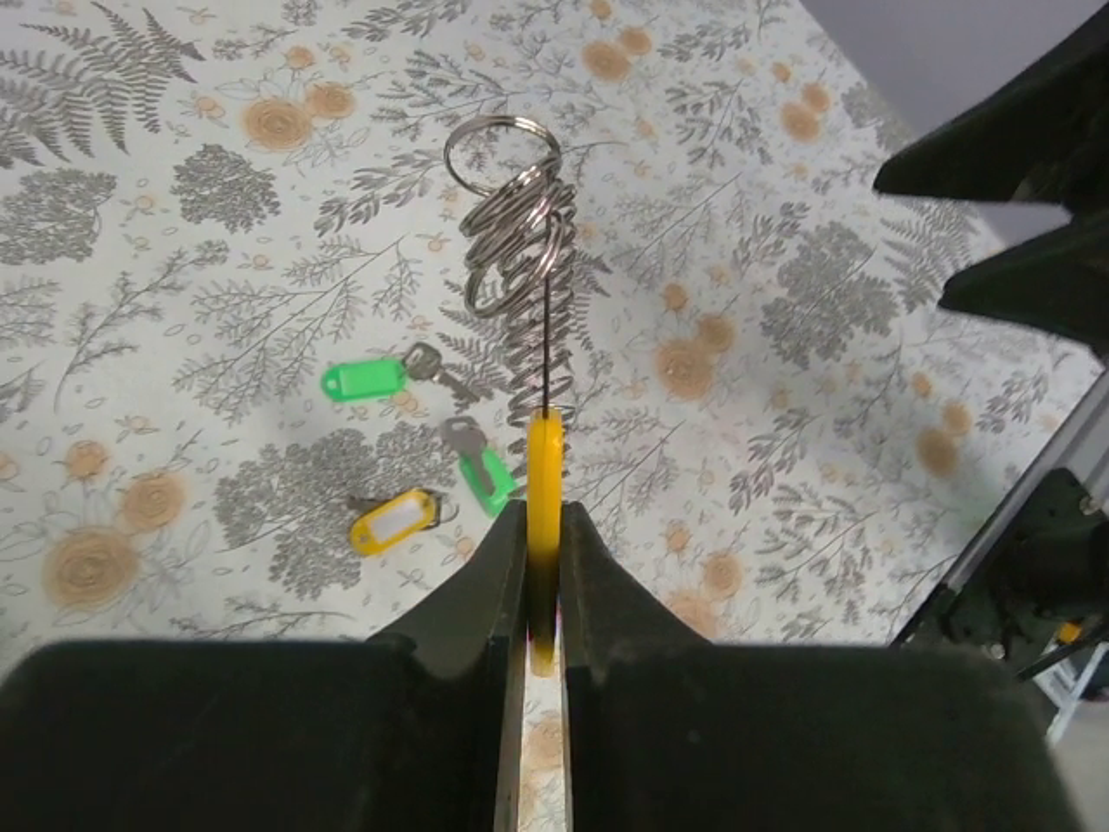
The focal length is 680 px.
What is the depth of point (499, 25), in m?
0.512
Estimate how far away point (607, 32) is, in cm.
54.5
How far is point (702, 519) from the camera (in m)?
0.439
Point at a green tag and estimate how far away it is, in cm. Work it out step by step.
Position in the image: (364, 380)
Edges: (322, 384), (405, 375)
Apparent size = √((405 − 322)² + (384 − 375)²) = 83 px
Actual size ≈ 4.7 cm
Distance = focal length × actual size / apparent size = 680 × 4.7 / 83 = 38.5 cm
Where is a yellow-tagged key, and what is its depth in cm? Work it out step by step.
Position in the image: (394, 520)
Edges: (352, 545), (433, 498)
Apparent size = √((433 − 352)² + (545 − 498)²) = 94 px
Actual size ≈ 5.0 cm
Distance = focal length × actual size / apparent size = 680 × 5.0 / 94 = 36.2 cm
